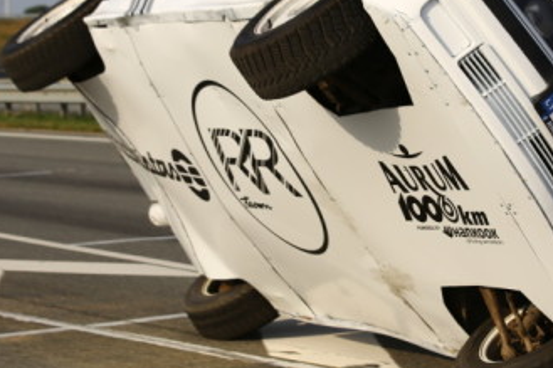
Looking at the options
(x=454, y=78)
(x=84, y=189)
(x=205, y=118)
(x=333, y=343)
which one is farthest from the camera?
(x=84, y=189)

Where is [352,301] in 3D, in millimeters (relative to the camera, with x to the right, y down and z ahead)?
(363, 564, 7317)

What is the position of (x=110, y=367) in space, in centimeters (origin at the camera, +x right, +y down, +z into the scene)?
(-89, 99, 829)

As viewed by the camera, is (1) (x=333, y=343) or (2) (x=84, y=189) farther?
(2) (x=84, y=189)

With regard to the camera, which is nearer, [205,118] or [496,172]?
[496,172]

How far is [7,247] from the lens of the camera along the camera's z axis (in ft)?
43.6

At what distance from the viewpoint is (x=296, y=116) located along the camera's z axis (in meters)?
6.52

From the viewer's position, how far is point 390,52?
603cm

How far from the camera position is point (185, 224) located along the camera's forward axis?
27.0 feet

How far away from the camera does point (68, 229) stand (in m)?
14.4

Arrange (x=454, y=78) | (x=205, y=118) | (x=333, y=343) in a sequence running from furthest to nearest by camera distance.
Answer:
(x=333, y=343), (x=205, y=118), (x=454, y=78)

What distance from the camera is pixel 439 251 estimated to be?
6.51 meters

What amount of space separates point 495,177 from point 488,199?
0.48 ft

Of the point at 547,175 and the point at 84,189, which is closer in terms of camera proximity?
the point at 547,175

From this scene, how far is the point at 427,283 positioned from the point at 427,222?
1.30 feet

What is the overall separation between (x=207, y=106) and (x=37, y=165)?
582 inches

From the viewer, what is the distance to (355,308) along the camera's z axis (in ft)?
24.1

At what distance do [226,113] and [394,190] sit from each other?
3.09 feet

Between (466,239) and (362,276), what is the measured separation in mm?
870

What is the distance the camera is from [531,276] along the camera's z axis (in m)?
6.12

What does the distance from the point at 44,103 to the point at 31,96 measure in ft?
1.08

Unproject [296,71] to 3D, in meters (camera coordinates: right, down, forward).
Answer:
(0.08, -0.44, 5.96)

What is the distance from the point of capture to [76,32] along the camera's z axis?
7.62 m
